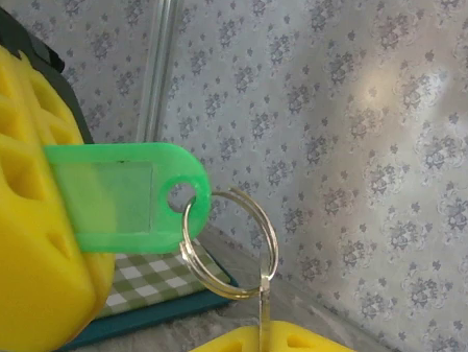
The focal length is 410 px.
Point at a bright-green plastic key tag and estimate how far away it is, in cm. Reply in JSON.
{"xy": [115, 186], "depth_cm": 8.1}
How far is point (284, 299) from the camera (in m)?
0.661
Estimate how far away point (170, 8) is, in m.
0.765
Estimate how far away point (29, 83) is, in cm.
9.5
